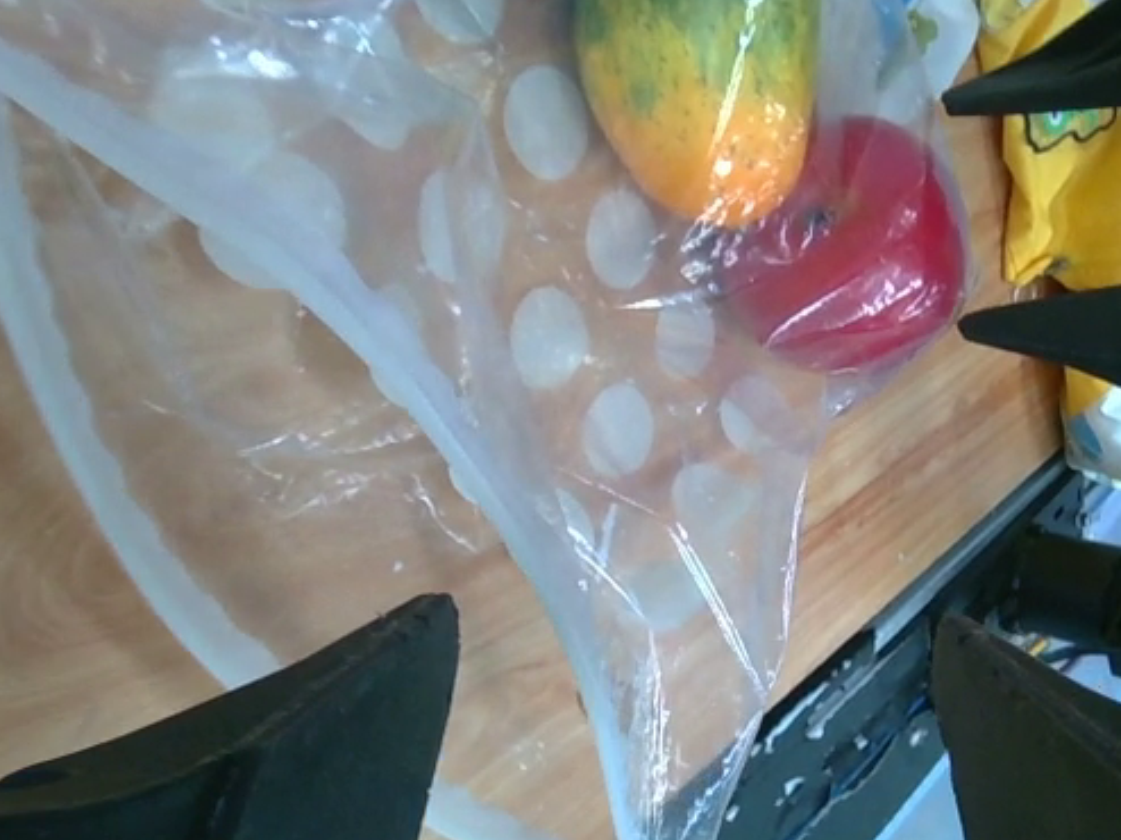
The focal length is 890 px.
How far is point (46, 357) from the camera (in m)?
0.17
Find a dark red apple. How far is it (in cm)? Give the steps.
Location: (849, 278)
Edge pixels: (786, 356), (936, 156)
Apparent size = sqrt((936 - 786)^2 + (356 - 156)^2) = 250 px
Physical size: about 7.5 cm
Depth = focal length * physical size / apparent size = 890 * 7.5 / 250 = 26.7 cm
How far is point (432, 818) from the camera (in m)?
0.25
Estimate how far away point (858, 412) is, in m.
0.39
